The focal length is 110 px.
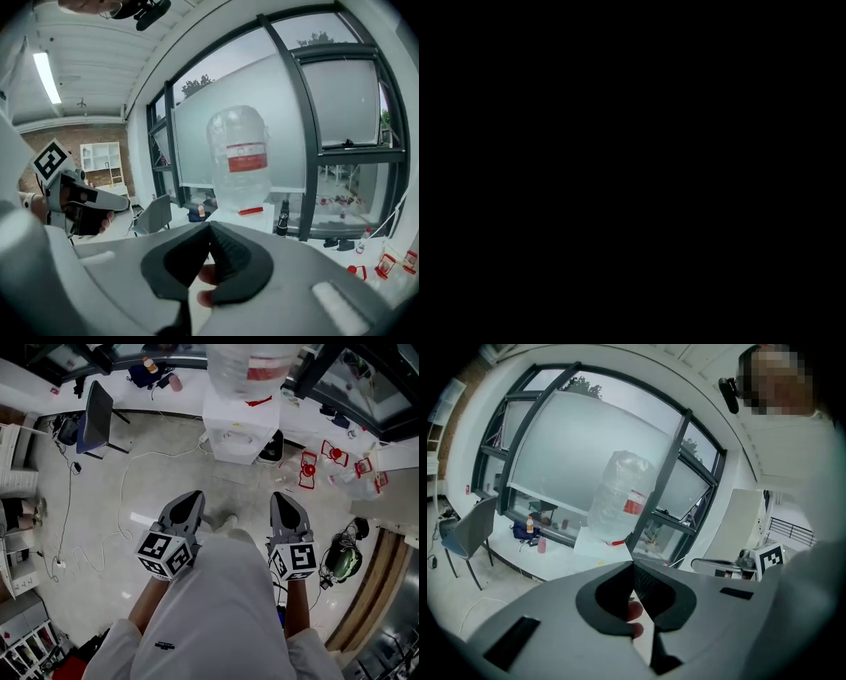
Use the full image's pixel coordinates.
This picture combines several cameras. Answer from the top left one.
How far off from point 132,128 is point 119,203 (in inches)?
110.07

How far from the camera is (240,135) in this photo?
366mm

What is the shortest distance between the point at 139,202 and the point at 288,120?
366.5 cm

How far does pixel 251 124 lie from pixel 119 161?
327.6cm

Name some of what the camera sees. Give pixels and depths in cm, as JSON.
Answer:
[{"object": "bottle", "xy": [239, 156], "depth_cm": 37.3}]

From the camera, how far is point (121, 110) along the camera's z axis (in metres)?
2.232

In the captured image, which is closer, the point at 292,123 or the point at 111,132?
the point at 292,123

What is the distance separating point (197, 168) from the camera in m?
1.438

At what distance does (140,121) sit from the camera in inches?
80.71

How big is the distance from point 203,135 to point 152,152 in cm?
153.1

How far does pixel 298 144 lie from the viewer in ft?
2.199

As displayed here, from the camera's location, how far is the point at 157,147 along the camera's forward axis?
7.513ft

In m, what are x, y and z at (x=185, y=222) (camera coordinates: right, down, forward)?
(-0.309, 0.689, 1.270)

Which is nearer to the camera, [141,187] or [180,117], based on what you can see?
[180,117]

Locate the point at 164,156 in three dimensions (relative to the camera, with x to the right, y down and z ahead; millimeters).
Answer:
(-939, -243, 2103)

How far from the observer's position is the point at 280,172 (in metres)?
0.793

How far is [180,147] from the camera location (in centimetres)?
160.5
